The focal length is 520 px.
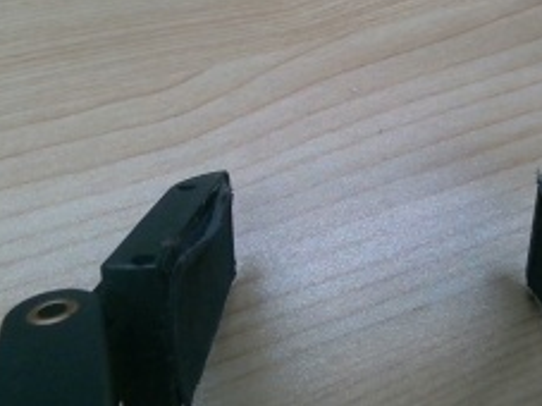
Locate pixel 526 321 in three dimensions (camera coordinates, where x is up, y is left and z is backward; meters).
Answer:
(-0.024, -0.052, -0.100)

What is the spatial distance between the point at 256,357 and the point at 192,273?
0.113 ft

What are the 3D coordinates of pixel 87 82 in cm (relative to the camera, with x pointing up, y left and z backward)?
(3.2, 4.9, -14.4)

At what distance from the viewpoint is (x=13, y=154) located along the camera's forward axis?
13.4 centimetres

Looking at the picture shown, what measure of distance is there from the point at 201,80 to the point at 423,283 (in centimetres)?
7.8

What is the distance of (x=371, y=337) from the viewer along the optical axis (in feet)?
0.34

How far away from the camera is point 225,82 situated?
0.14 m

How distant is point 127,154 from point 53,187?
0.060 feet

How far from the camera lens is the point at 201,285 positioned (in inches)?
3.18

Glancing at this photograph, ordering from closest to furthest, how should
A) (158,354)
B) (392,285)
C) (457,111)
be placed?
(158,354), (392,285), (457,111)

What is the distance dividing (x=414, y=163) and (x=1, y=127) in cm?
10.4

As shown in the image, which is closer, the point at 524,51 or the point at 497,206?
the point at 497,206

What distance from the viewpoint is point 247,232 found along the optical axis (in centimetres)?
11.7

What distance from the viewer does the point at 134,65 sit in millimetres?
145

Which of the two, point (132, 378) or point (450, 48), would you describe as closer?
point (132, 378)

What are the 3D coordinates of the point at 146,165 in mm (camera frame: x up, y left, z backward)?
(9, 29, -129)

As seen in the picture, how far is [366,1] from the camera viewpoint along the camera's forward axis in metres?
0.15

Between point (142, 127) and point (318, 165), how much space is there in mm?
46

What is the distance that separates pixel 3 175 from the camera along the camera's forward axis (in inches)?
5.17

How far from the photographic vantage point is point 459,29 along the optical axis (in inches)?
5.56

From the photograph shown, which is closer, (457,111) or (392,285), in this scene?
(392,285)

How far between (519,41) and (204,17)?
9.1 cm

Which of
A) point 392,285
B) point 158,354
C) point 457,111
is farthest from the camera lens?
point 457,111
